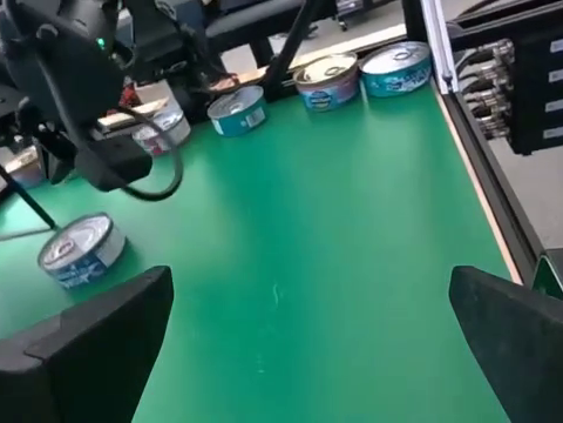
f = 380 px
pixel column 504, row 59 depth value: 51.2 centimetres
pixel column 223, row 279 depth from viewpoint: 32.8 centimetres
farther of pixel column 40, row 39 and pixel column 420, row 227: Pixel column 420, row 227
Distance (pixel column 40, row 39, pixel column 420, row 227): 28.5 centimetres
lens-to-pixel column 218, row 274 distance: 33.4 centimetres
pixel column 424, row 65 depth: 45.0 centimetres
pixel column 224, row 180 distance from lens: 45.3 centimetres
